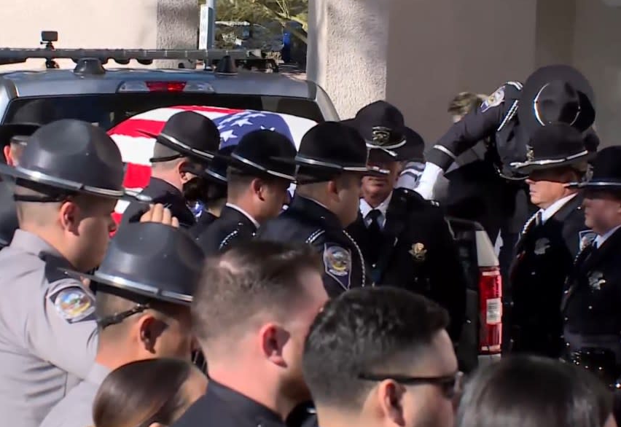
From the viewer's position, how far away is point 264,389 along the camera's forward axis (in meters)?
5.13

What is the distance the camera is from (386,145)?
10445 mm

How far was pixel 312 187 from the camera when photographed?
8.47 meters

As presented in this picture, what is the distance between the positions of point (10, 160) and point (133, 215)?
1030 millimetres

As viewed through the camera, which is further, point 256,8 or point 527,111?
point 256,8

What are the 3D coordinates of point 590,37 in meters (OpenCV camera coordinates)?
(2.42, -1.52, 21.53)

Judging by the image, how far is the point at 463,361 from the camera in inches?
424

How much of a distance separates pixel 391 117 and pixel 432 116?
823 centimetres

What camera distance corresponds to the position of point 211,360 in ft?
17.2

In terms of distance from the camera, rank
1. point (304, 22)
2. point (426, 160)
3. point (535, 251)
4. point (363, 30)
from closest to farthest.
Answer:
point (535, 251) < point (426, 160) < point (363, 30) < point (304, 22)

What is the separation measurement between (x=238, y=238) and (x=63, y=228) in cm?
196

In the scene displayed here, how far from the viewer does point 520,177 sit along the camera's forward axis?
11.9 meters

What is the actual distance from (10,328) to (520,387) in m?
2.29

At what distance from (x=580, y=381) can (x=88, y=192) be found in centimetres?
258

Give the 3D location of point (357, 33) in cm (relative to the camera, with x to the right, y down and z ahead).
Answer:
(34, -130, 1798)

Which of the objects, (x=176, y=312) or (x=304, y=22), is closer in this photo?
(x=176, y=312)

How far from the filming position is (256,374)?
5118mm

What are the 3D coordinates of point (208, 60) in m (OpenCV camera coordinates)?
(-0.60, -0.89, 14.49)

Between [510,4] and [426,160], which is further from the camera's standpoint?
[510,4]

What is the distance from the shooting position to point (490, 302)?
36.0 feet

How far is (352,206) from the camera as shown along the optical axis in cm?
856

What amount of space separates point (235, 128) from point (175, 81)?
1.23 meters

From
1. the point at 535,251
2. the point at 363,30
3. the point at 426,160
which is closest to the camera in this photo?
the point at 535,251
